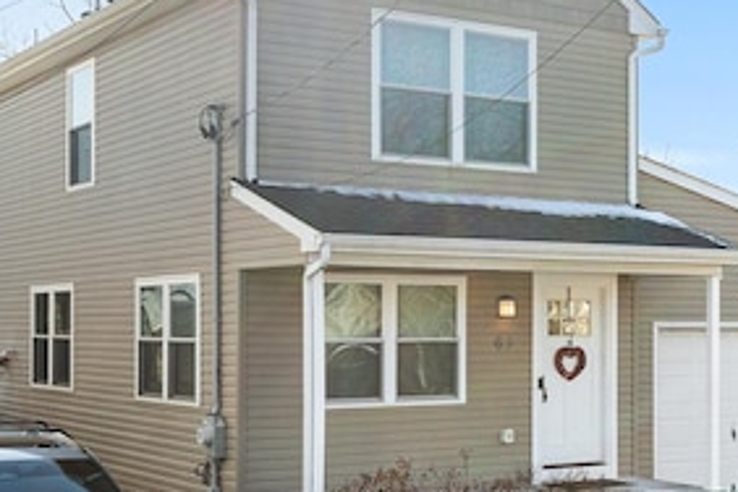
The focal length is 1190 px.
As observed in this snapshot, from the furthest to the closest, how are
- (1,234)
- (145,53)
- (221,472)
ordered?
(1,234) > (145,53) > (221,472)

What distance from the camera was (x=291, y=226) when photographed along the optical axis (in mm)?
10845

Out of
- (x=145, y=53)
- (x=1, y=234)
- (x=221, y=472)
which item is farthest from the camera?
(x=1, y=234)

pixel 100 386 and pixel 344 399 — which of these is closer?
pixel 344 399

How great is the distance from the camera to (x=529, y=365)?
13.4m

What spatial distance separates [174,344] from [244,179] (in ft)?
7.75

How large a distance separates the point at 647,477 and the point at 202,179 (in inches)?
244

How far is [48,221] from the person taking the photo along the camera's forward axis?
17.0 m

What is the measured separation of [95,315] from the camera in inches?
611

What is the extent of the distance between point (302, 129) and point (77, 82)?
480cm

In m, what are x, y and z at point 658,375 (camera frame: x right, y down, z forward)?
(3.57, 1.60, 14.44)

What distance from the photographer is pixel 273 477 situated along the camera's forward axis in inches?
474

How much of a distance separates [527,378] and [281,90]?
4146 mm

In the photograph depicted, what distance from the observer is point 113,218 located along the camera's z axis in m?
15.1

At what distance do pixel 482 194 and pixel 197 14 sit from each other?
3.53m

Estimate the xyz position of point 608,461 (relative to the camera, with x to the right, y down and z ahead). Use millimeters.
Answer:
(2824, 2554, 13812)

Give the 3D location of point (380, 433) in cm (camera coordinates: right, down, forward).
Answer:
(13, 196, 1252)

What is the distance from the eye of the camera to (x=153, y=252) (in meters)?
13.9

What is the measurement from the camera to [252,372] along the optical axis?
12.1 meters

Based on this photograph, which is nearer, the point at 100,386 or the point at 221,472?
the point at 221,472

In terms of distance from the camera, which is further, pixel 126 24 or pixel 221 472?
pixel 126 24

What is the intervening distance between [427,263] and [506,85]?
125 inches

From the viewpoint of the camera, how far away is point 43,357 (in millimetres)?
17217
